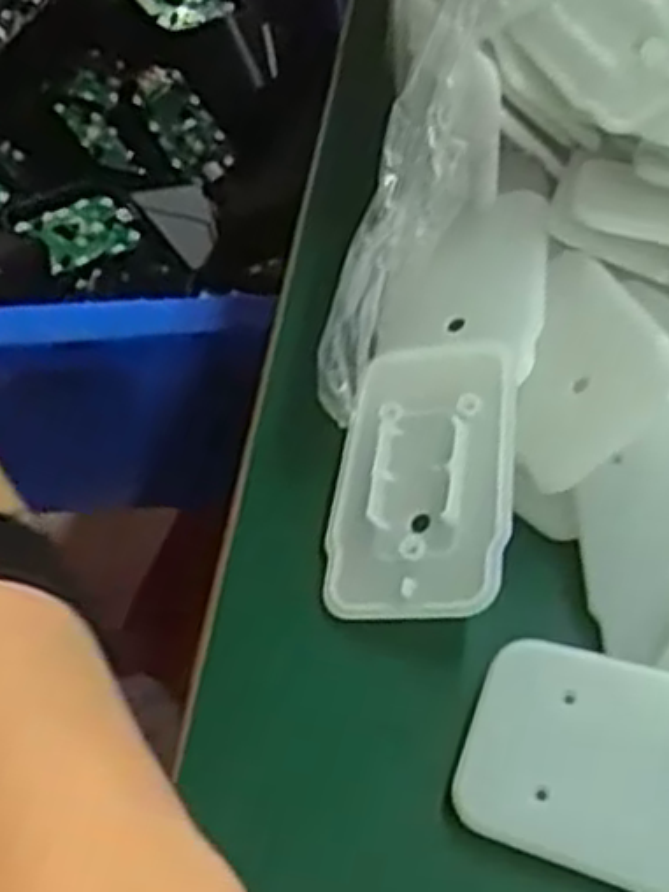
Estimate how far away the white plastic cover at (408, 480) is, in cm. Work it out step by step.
Endpoints: (418, 347), (418, 620)
True size ≈ 6.3 cm
Apparent size = 620 - 347 = 273 px
Focal length ≈ 1160 px
Depth = focal length × true size / apparent size = 1160 × 6.3 / 273 = 26.8 cm
